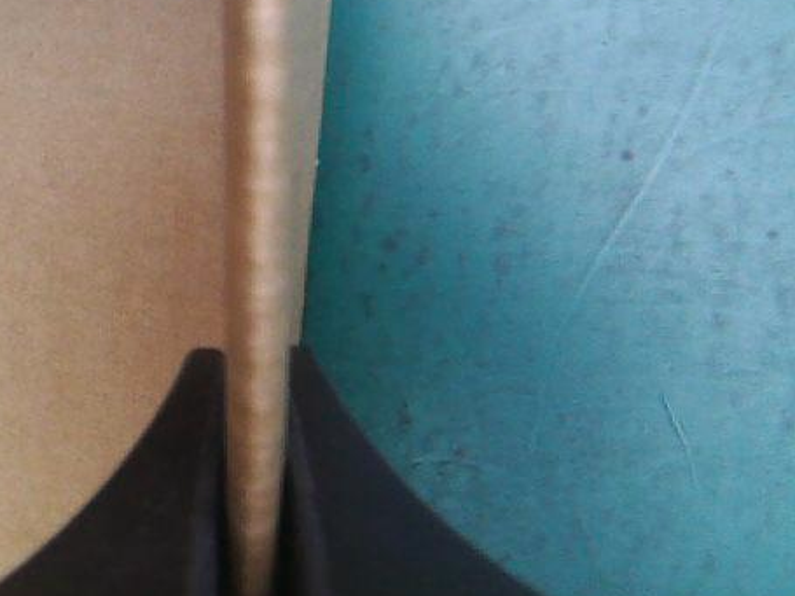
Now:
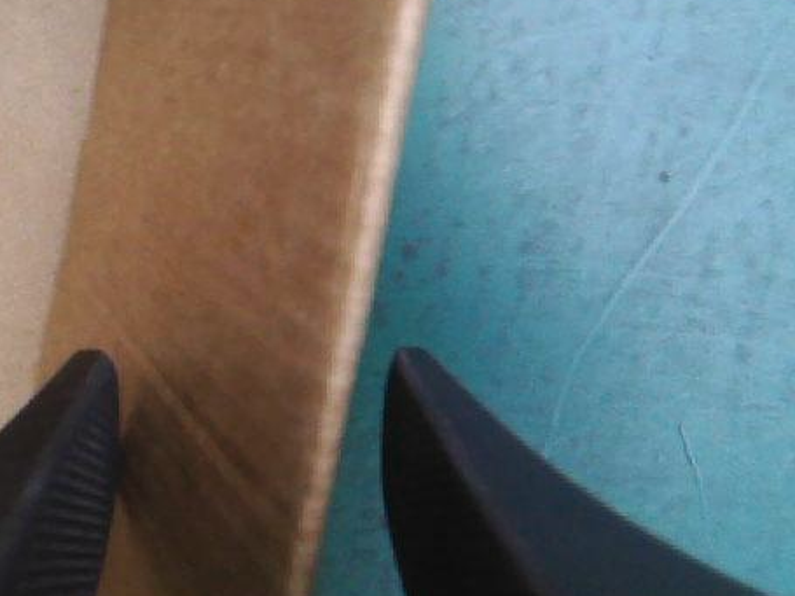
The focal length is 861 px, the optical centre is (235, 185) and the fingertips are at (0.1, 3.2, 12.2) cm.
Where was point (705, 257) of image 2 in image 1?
[673, 230]
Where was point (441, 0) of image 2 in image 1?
[402, 5]
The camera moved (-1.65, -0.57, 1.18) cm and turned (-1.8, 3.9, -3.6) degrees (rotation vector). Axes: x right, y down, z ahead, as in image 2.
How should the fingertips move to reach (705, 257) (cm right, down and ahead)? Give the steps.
Same point in image 1: (673, 230)
Lens distortion: small
Without the rotation = (673, 230) rotated by (1.8, -3.9, 3.6) degrees = (598, 227)
Parallax in x = 598 - 705 = -107 px
Pixels from centre = 598 - 235 = 363 px
Depth = (focal length × move right - pixels from centre × move ahead) / parallax = (861 × (-1.65) - 363 × 1.18) / (-107) = (-1420.65 - 428.34) / (-107) = -1848.99 / (-107) = 17.3 cm
Right of the camera ≈ 9.3 cm
Down from the camera ≈ 1.4 cm
Offset = (right, down, depth) - fingertips = (9.3, 1.4, 17.3) - (0.1, 3.2, 12.2) = (9.2, -1.8, 5.1) cm
Would the fingertips close on that exact spot? no
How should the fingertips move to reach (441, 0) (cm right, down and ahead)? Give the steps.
Same point in image 1: (402, 5)
Lens distortion: small
Without the rotation = (402, 5) rotated by (1.8, -3.9, 3.6) degrees = (355, -12)
Parallax in x = 355 - 441 = -86 px
Pixels from centre = 355 - 235 = 120 px
Depth = (focal length × move right - pixels from centre × move ahead) / parallax = (861 × (-1.65) - 120 × 1.18) / (-86) = (-1420.65 - 141.6) / (-86) = -1562.25 / (-86) = 18.2 cm
Right of the camera = (x - centre x) × depth / focal length = (441 - 235) × 18.2 / 861 = 4.4 cm
Down from the camera = (y - centre y) × depth / focal length = (0 - 185) × 18.2 / 861 = -3.9 cm
Offset = (right, down, depth) - fingertips = (4.4, -3.9, 18.2) - (0.1, 3.2, 12.2) = (4.3, -7.1, 6.0) cm
Would the fingertips close on that exact spot? no
